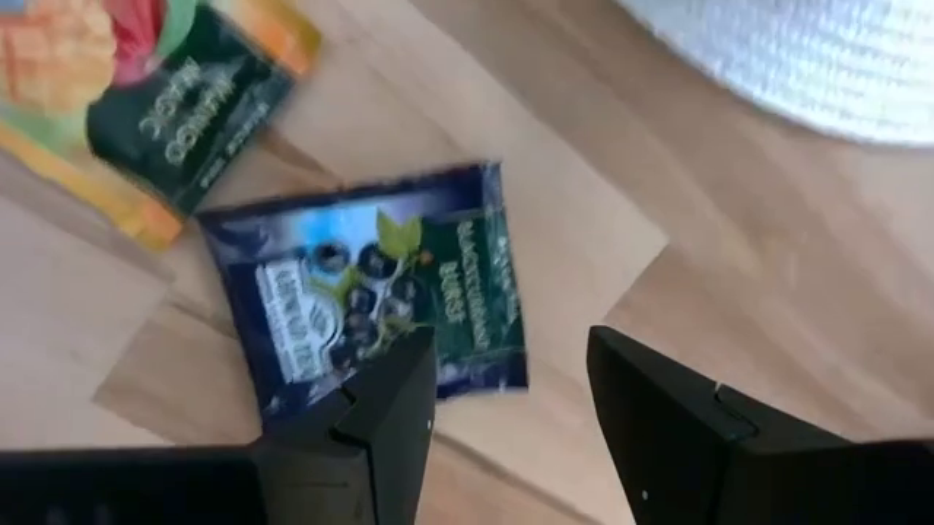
In the pointing direction, the distance still to close between the jaws and the dark blue sachet at [381, 298] is 2.6 centimetres.
The gripper's remaining advance to be level with the orange-green sachet at [159, 101] is 2.1 centimetres.
Aligning the claw with the orange-green sachet at [159, 101] in the gripper's own frame takes 8.5 centimetres to the left and 5.3 centimetres up.
The lateral shift required before the jaws line up with the dark blue sachet at [381, 298] is 3.7 centimetres to the left.
